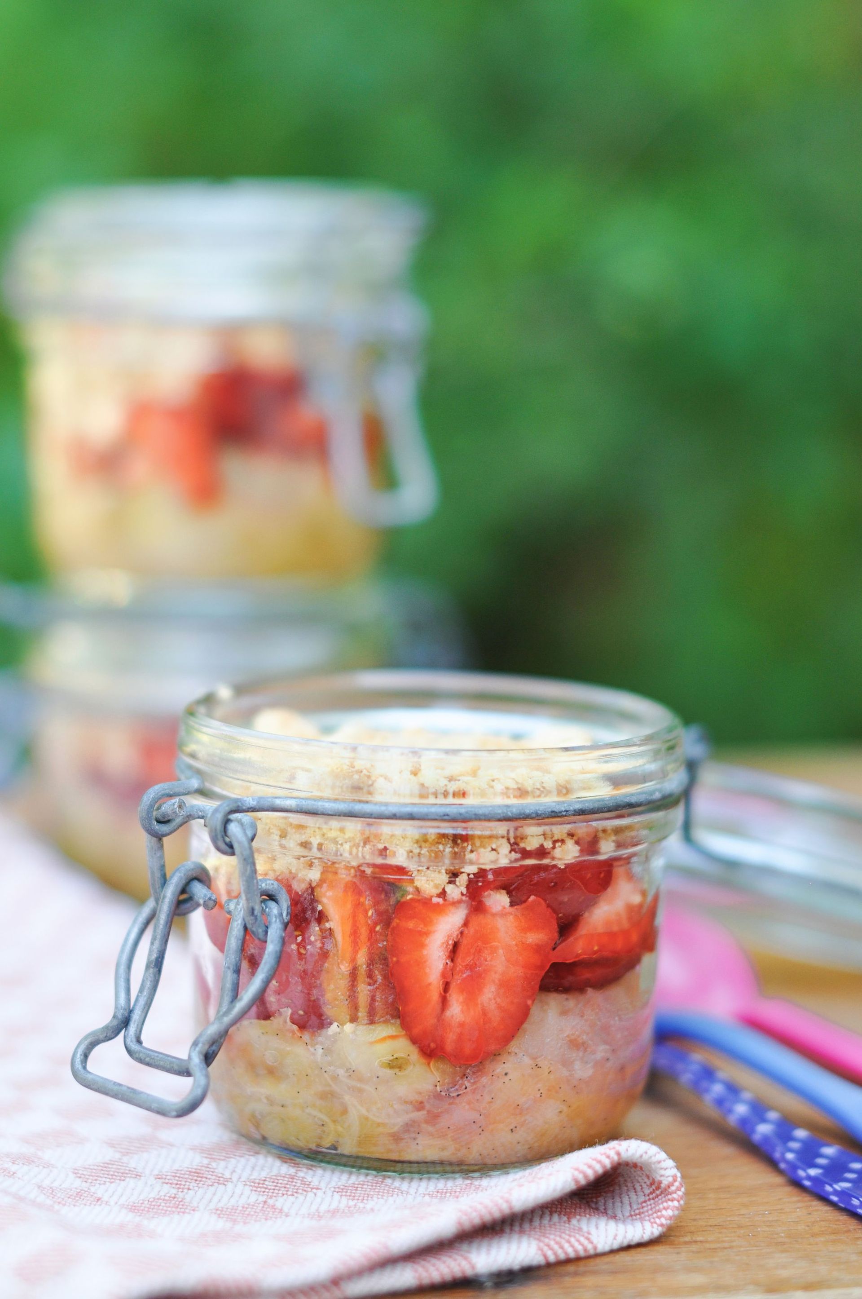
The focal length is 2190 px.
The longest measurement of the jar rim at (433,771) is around 8.8 cm.
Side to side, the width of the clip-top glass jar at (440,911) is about 8.3 cm.
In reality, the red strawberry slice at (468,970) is 2.7 cm wide.
